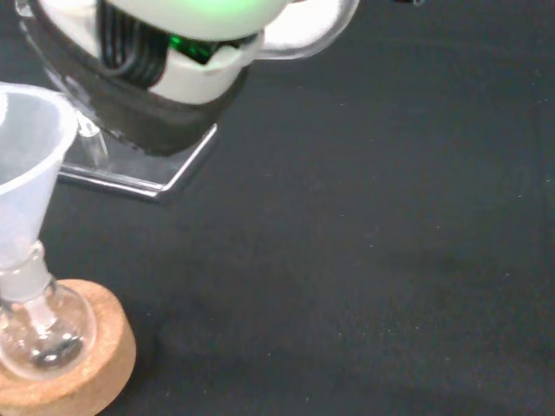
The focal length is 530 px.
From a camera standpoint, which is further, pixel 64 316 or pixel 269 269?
pixel 269 269

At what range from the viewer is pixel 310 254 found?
352 millimetres

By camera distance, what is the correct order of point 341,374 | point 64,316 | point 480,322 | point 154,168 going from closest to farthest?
point 64,316 → point 341,374 → point 480,322 → point 154,168

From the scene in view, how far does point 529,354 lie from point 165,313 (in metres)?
0.209

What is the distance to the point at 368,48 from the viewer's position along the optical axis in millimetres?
565

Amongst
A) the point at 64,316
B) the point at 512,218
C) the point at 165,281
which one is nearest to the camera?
the point at 64,316

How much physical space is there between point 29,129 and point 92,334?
0.110 meters

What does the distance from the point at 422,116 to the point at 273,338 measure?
26.2cm

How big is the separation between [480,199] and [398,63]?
0.683 feet

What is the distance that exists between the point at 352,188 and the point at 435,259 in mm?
86

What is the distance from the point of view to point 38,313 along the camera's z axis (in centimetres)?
25.4

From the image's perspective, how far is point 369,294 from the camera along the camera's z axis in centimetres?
32.8

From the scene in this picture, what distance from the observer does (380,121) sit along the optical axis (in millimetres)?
466

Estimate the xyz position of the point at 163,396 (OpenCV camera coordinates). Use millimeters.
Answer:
(-61, 99, 281)

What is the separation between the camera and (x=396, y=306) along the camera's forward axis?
321 millimetres

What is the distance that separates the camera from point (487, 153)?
16.92 inches

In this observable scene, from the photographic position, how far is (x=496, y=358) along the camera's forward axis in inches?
11.60

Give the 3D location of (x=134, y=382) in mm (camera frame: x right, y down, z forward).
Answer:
(-78, 94, 287)

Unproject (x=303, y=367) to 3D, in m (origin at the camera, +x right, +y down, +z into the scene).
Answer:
(0.013, 0.088, 0.292)

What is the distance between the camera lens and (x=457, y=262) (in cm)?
34.6

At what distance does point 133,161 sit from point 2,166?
192 millimetres

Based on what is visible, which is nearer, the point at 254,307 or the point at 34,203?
the point at 34,203

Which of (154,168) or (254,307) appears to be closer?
(254,307)
